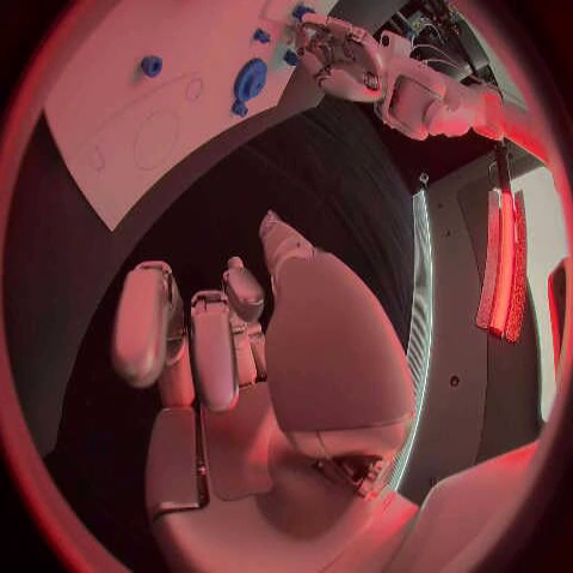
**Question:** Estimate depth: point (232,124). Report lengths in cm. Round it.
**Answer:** 24

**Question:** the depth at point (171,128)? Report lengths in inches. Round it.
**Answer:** 5

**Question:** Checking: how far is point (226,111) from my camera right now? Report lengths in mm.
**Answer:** 193

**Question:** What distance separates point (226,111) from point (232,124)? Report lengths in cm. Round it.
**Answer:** 4

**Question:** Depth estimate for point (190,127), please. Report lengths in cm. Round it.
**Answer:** 16

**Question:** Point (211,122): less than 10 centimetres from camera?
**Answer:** No.

